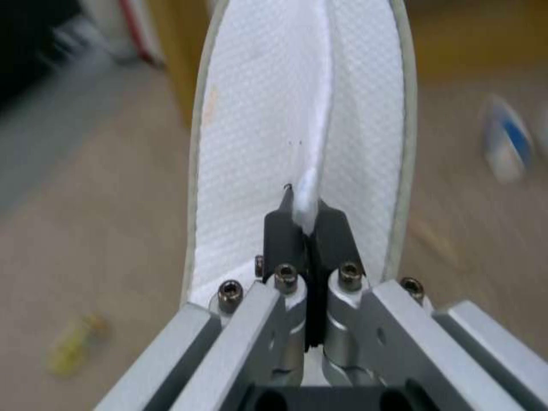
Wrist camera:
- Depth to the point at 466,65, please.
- 84.4 cm.
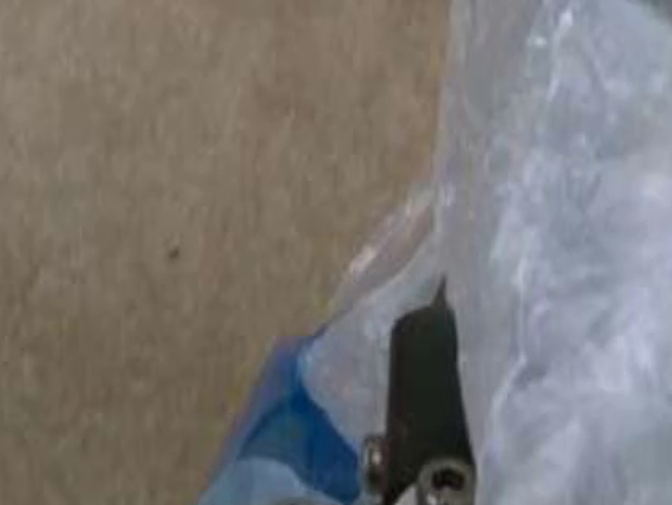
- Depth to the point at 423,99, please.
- 54.3 cm.
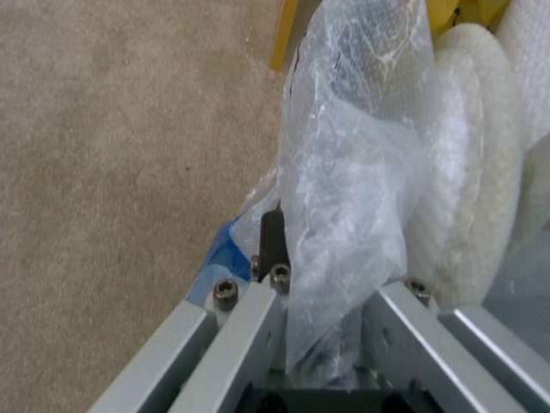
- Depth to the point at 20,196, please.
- 36.2 cm.
